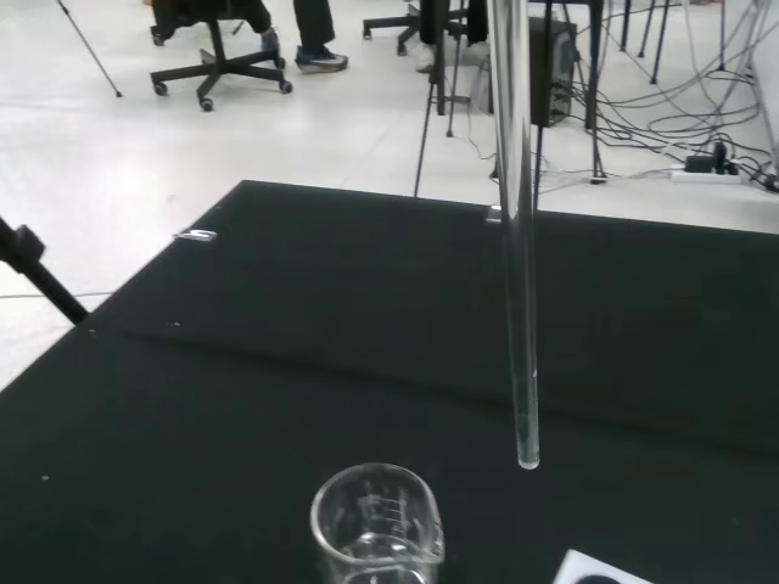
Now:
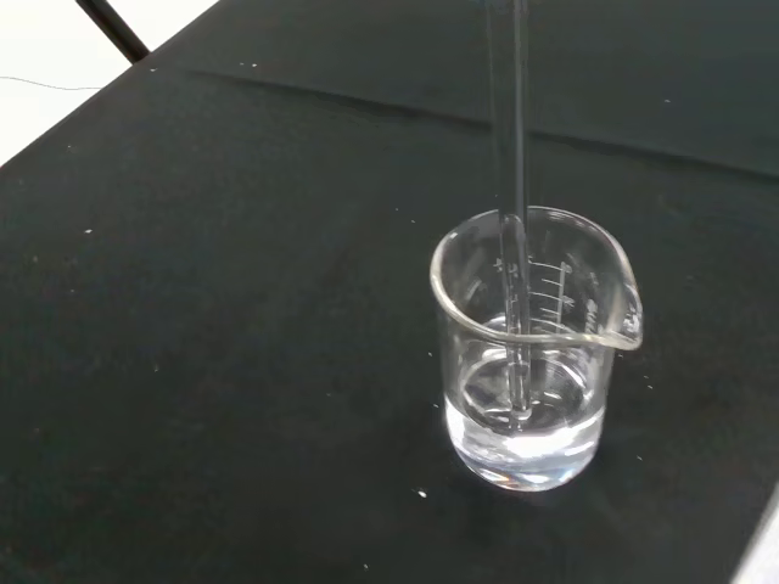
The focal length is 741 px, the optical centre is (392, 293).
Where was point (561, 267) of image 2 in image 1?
[400, 501]
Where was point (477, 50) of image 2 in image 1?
[350, 308]
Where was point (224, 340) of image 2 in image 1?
[158, 566]
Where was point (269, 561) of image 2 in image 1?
out of view
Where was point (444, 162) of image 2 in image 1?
[327, 404]
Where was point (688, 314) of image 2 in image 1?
[500, 519]
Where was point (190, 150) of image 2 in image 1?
[125, 403]
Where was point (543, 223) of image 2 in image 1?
[383, 474]
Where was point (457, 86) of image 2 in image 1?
[335, 340]
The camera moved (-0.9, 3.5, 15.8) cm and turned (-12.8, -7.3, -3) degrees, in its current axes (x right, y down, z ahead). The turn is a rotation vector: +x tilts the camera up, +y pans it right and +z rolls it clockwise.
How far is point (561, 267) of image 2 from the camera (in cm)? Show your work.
Same point in image 1: (400, 501)
Lens distortion: small
With the camera's turn undone = (400, 501) rotated by (12.8, 7.3, 3) degrees = (487, 334)
Shift in x = 487 - 561 = -74 px
Pixels from centre = 487 - 392 = 95 px
Depth = (focal length * move right - pixels from centre * move ahead) / shift = (741 * (-0.9) - 95 * 15.8) / (-74) = (-666.9 - 1501) / (-74) = -2167.9 / (-74) = 29.3 cm
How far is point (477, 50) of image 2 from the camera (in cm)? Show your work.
Same point in image 1: (350, 308)
Lens distortion: small
With the camera's turn undone = (350, 308) rotated by (12.8, 7.3, 3) degrees = (449, 140)
Shift in y = 140 - 50 = 90 px
Pixels from centre = 140 - 293 = -153 px
Depth = (focal length * move down - pixels from centre * move ahead) / shift = (741 * 3.5 - (-153) * 15.8) / 90 = (2593.5 - (-2417.4)) / 90 = 5010.9 / 90 = 55.7 cm
